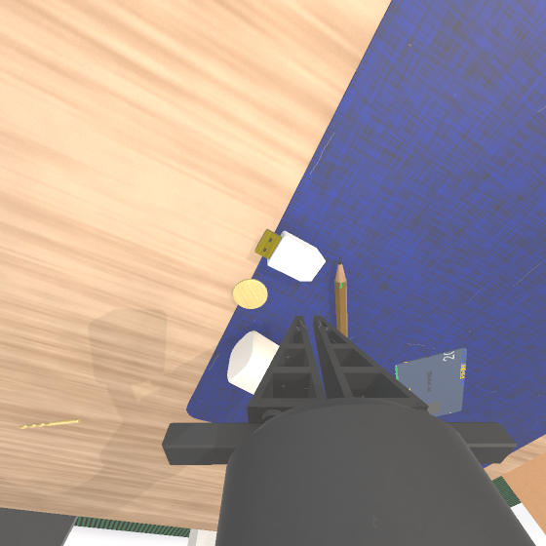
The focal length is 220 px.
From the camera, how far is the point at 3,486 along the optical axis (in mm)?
248

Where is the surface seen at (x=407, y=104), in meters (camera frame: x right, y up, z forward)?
(0.059, 0.074, 0.098)

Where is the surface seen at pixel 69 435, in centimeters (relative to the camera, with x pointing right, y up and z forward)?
(-18.9, -15.1, 20.8)

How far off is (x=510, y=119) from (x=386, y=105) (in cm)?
5.9

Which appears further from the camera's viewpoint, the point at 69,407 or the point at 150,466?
the point at 150,466

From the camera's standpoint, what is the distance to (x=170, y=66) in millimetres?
91

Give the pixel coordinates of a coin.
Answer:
(250, 293)

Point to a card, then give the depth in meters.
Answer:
[436,380], 0.186 meters

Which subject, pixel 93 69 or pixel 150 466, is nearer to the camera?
pixel 93 69

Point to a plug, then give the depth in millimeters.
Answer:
[290,255], 119 millimeters

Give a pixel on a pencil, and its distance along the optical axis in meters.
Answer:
[341, 299], 0.137 meters

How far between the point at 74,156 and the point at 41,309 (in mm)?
103

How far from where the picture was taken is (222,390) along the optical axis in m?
0.18

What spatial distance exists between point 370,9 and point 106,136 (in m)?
0.12

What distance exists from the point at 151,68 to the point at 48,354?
194 millimetres

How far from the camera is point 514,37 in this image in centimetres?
8.9

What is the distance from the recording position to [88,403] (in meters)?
0.19

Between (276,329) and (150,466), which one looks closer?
(276,329)

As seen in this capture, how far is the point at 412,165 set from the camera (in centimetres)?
11.0

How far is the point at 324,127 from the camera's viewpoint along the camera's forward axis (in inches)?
4.05

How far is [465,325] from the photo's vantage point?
0.16m
